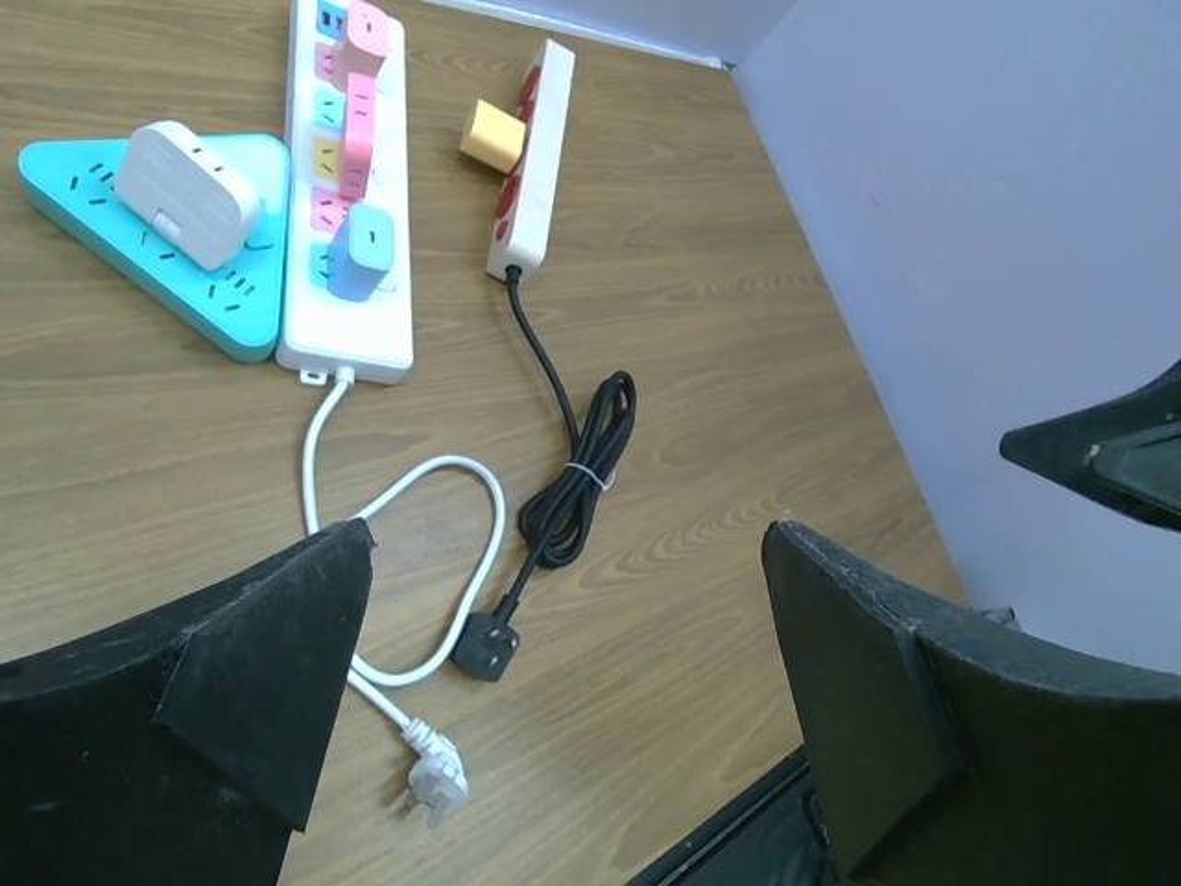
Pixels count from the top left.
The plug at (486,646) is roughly 3.2cm across.
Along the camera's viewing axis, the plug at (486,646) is 43.2cm out.
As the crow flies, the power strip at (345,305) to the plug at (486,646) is 22.6cm.
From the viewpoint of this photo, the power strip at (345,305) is 44.5cm away.
